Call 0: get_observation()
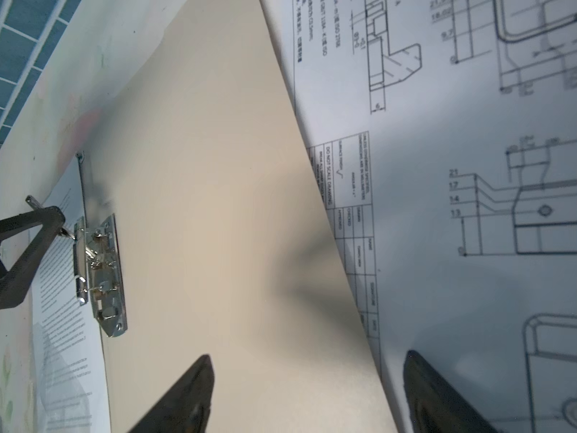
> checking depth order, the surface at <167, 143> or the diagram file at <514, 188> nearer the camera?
diagram file at <514, 188>
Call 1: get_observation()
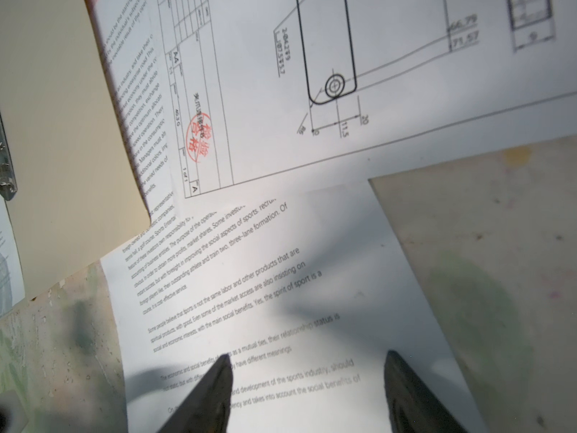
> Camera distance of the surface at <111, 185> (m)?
0.186
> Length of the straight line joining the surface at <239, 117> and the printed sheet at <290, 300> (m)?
0.086
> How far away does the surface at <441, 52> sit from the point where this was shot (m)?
0.078
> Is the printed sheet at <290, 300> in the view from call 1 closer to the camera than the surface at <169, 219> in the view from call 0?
Yes.
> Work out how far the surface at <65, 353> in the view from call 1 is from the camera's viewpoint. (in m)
0.254
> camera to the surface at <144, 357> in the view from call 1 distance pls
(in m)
0.180
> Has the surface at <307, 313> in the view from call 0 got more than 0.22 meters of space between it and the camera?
No.
